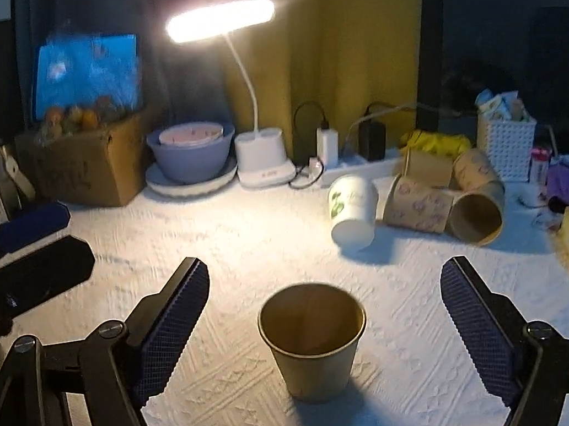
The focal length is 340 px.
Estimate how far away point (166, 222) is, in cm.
46.8
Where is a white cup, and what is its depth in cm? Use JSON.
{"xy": [352, 195], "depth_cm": 42.6}
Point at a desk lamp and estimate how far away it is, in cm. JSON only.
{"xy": [263, 163], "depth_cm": 61.7}
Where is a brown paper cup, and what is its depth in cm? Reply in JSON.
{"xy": [312, 327], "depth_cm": 24.7}
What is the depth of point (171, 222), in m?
0.471
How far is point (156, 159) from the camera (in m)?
0.551
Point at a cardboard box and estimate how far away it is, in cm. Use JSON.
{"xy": [97, 168], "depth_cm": 46.3}
